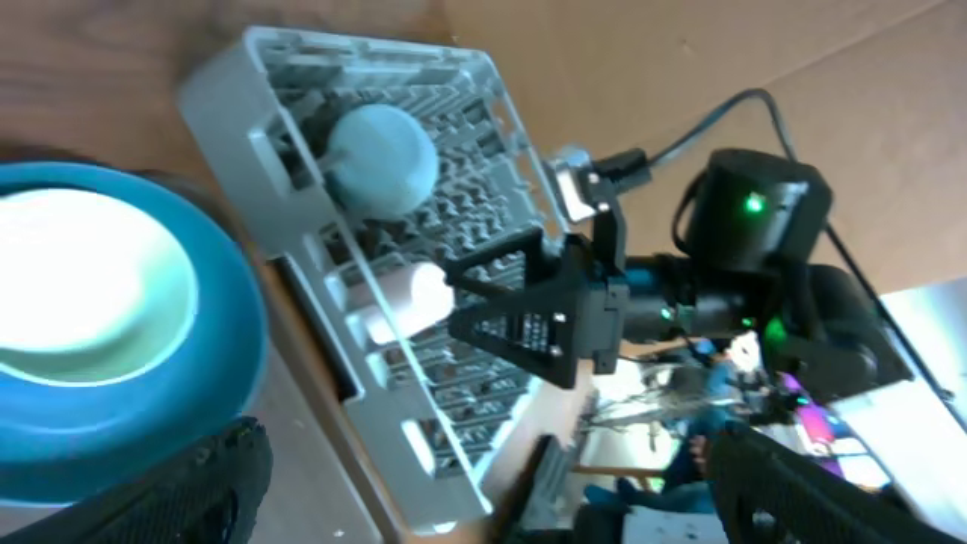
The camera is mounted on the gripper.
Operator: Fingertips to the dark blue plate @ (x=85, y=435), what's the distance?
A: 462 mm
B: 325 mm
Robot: B: 325 mm
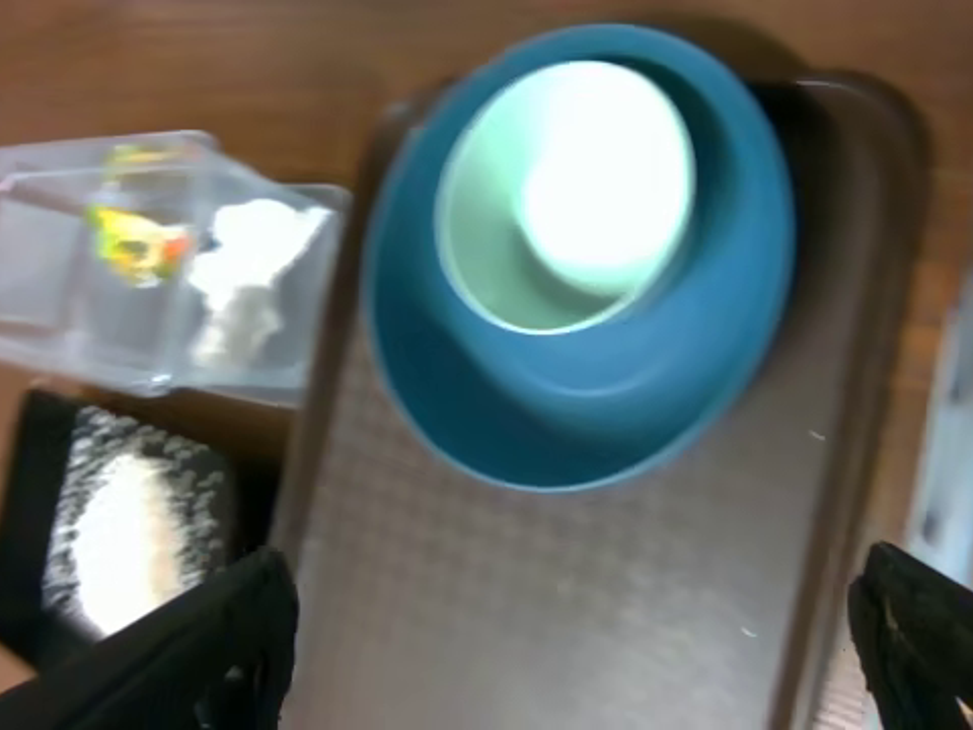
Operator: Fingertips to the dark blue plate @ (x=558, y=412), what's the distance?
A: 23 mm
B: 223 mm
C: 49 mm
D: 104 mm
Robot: B: 223 mm
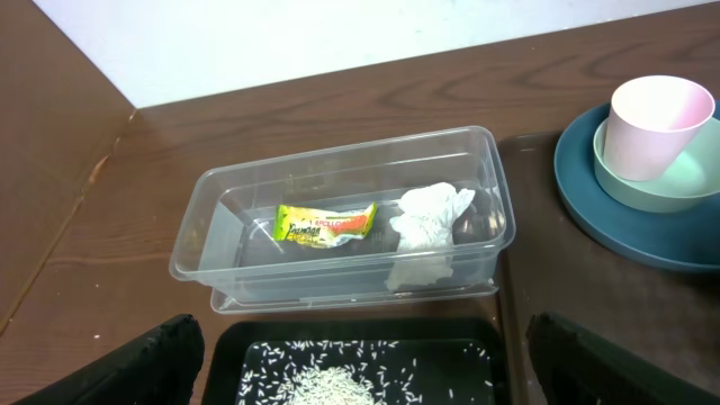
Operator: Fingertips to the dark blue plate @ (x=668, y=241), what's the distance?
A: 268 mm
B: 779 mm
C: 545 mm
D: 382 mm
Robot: D: 382 mm
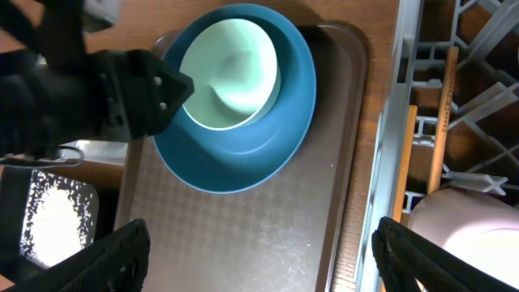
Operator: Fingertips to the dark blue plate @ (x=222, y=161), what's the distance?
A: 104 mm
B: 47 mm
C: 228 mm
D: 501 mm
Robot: C: 228 mm
